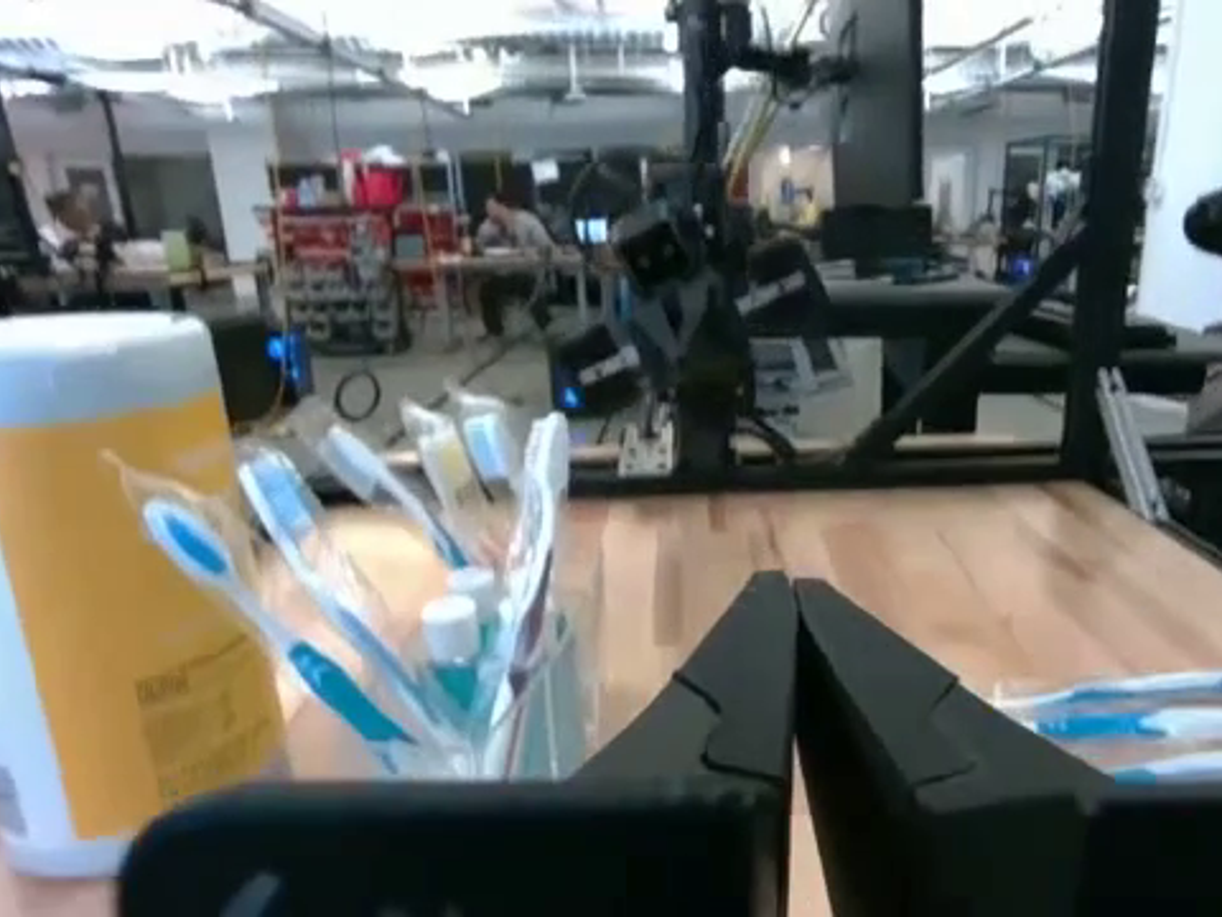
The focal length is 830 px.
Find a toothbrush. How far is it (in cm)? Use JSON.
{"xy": [184, 536], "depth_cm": 27.9}
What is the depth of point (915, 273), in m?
1.33
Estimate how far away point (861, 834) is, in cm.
7.3
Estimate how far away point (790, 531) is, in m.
0.74
